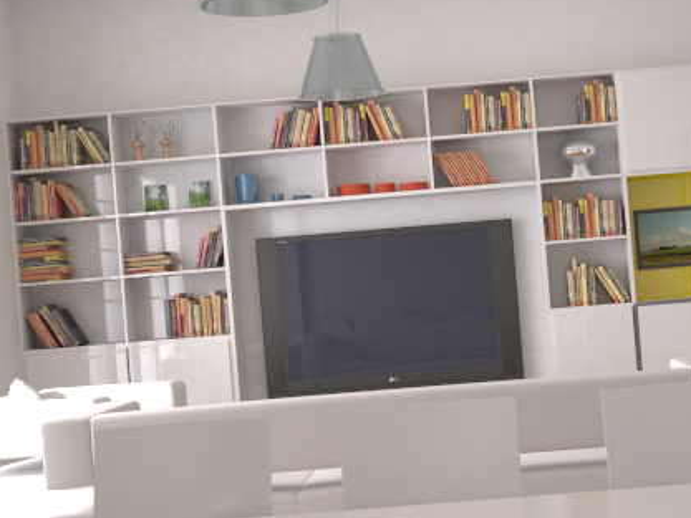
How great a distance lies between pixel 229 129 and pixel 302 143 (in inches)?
22.9

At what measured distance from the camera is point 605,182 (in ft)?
30.9

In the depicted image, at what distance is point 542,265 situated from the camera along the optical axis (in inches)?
362

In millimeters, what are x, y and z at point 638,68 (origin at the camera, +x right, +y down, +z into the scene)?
(1915, -1246, 9487)

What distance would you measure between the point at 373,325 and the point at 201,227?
4.26 feet

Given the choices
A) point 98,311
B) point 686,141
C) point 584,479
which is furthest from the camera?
point 98,311

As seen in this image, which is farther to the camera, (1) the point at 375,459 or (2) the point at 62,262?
(2) the point at 62,262

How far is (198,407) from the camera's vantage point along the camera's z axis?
5.52 metres

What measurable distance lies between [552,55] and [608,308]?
5.66 ft

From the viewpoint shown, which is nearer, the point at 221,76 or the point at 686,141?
the point at 686,141

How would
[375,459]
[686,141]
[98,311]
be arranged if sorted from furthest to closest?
[98,311]
[686,141]
[375,459]

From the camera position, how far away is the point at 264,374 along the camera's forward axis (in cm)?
963

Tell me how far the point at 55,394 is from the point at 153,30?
9.74 feet

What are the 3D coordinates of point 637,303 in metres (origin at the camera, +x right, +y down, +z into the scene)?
(1.83, 0.28, 9.11)

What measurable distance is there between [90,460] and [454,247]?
4.30m

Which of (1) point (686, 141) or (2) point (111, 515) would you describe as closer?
(2) point (111, 515)

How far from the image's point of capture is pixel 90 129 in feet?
31.7

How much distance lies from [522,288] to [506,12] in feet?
5.96

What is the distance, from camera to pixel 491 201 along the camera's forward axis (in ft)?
31.1

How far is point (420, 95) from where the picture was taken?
31.3 ft

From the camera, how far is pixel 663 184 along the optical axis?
938cm

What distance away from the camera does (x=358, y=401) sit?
5.44m

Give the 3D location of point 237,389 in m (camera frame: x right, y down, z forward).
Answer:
(-0.67, 0.83, 9.36)
